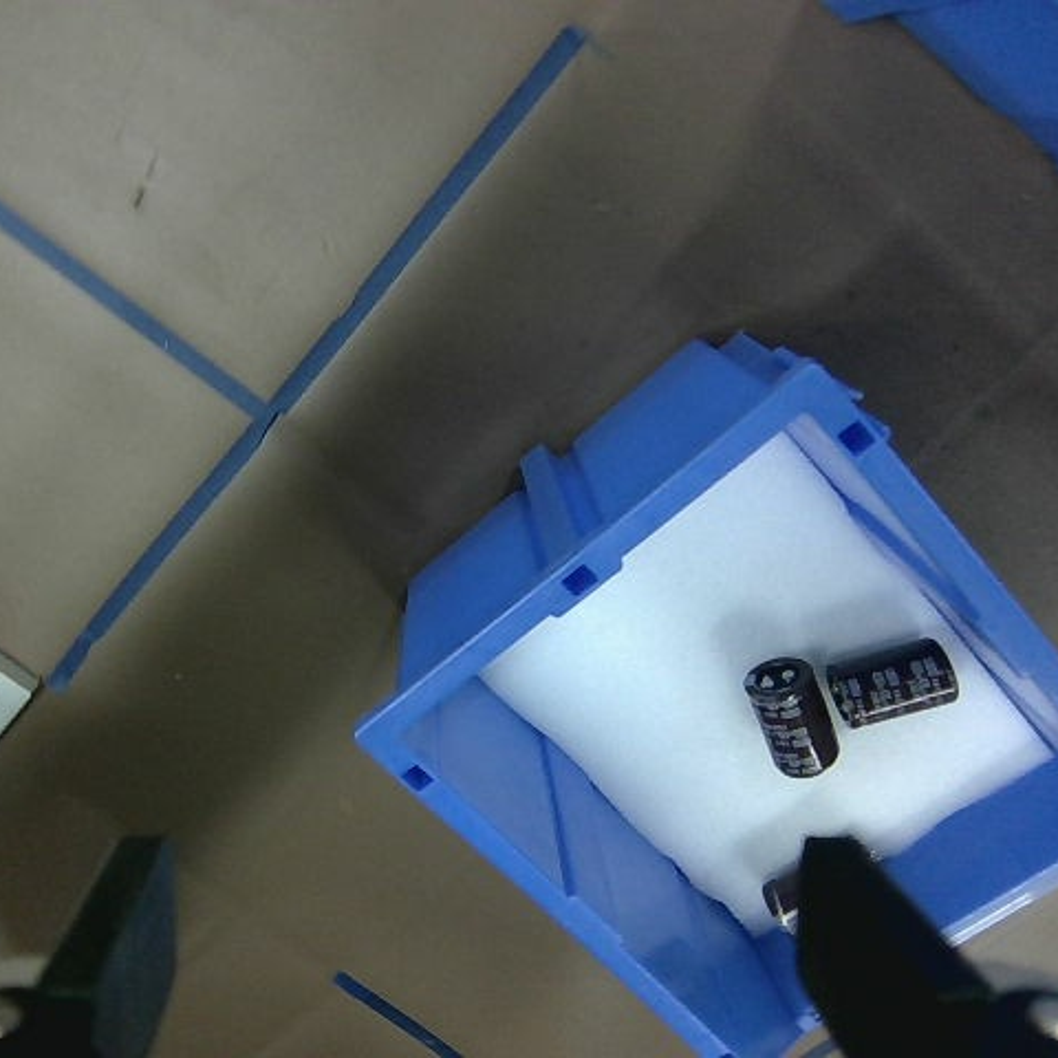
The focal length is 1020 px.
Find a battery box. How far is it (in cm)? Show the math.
Location: (594, 563)
Opposite edges: (520, 886), (965, 538)
Size in pixels = sqrt((965 - 520)^2 + (886 - 538)^2) = 565 px
Physical size ≈ 19.7 cm
Depth = focal length * physical size / size in pixels = 1020 * 19.7 / 565 = 35.6 cm
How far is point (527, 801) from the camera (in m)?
0.42
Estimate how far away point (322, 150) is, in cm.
42.7
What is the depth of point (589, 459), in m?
0.43
